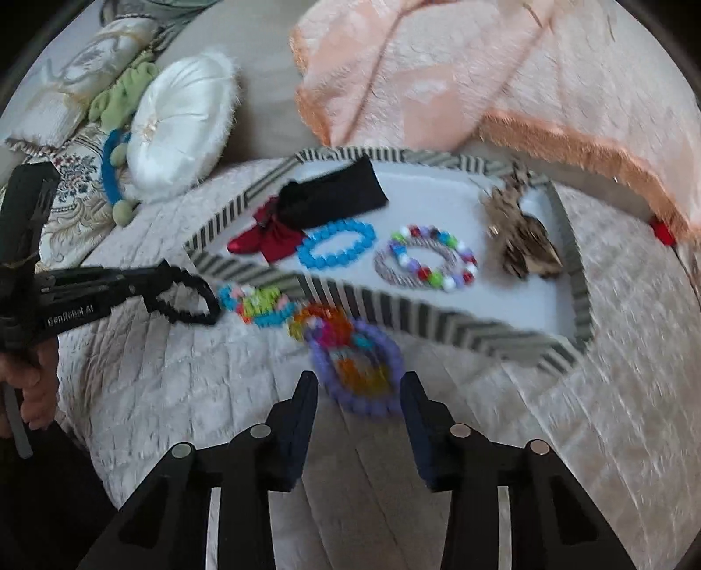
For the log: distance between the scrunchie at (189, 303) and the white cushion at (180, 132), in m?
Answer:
~0.411 m
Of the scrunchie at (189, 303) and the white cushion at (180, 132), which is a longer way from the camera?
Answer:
The white cushion, I'd say.
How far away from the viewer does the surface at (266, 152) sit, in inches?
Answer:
Roughly 20.3 in.
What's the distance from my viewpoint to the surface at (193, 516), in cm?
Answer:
It's about 4.7 cm away.
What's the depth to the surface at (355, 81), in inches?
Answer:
About 12.1 in from the camera.
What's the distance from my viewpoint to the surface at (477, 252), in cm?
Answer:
20.2 cm.
